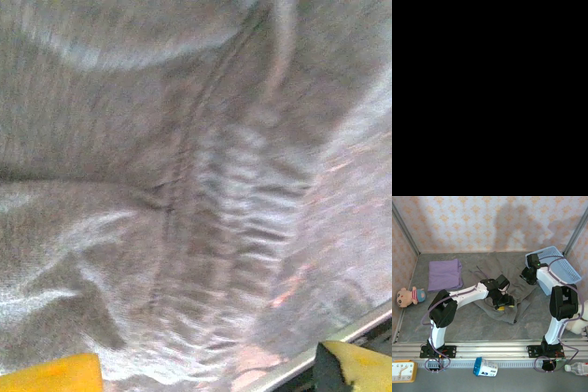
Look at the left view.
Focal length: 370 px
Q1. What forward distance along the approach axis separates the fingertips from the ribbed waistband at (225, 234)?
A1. ~3.8 in

